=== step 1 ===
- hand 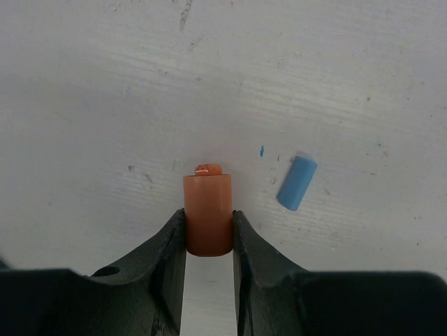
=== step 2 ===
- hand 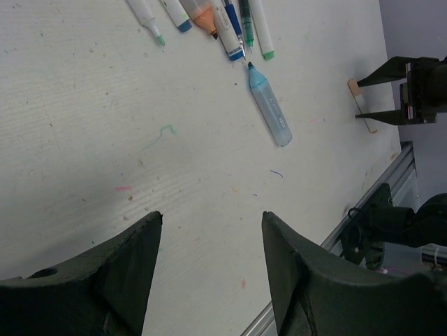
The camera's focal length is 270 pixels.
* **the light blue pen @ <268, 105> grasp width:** 0.8 in.
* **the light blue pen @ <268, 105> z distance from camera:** 11.9 in.
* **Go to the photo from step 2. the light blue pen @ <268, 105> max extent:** 4.0 in.
